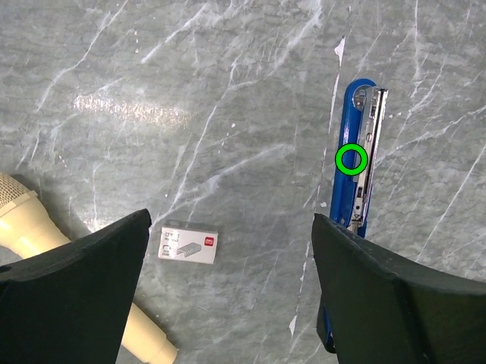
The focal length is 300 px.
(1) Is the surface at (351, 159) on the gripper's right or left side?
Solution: right
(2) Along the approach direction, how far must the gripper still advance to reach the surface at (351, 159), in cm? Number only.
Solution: 13
